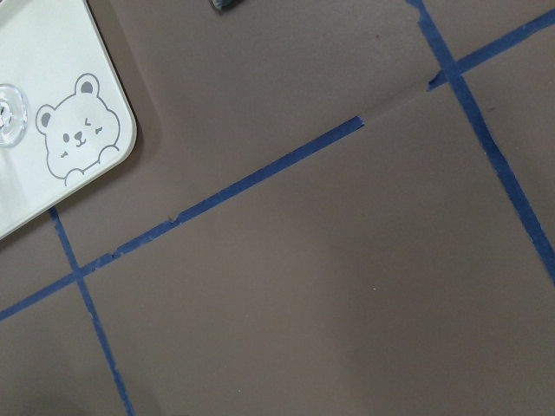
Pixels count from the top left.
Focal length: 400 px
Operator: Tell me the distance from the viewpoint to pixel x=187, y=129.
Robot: 368 mm
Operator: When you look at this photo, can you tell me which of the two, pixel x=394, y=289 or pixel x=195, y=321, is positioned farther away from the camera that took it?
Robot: pixel x=195, y=321
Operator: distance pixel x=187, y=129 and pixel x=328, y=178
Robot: 139 mm
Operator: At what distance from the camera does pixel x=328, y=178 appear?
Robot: 326 mm
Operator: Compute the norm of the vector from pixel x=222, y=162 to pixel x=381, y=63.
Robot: 155 mm
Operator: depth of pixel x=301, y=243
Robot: 335 mm
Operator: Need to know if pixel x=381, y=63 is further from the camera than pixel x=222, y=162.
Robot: no
